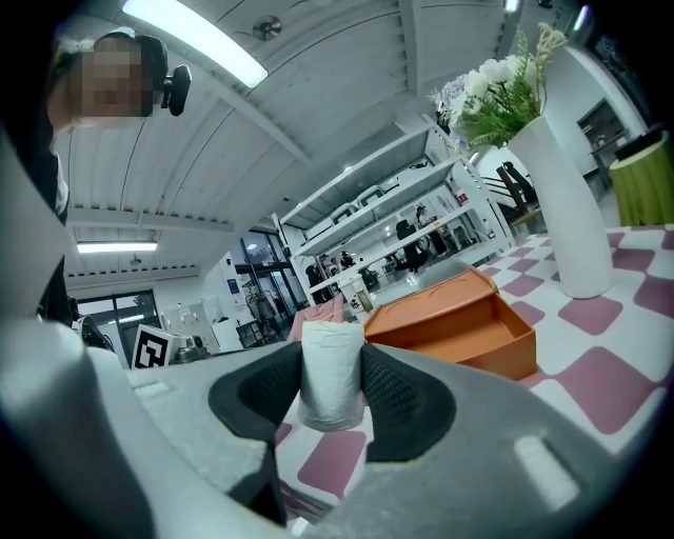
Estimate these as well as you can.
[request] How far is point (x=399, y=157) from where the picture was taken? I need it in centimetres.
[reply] 145.4 centimetres
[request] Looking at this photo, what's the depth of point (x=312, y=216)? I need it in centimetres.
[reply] 197.1 centimetres
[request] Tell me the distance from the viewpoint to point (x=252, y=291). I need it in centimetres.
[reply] 500.7 centimetres
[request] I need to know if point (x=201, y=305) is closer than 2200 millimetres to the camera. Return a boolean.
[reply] false
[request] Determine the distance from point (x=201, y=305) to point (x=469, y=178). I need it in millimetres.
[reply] 5095 millimetres
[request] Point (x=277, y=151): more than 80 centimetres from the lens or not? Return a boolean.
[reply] true
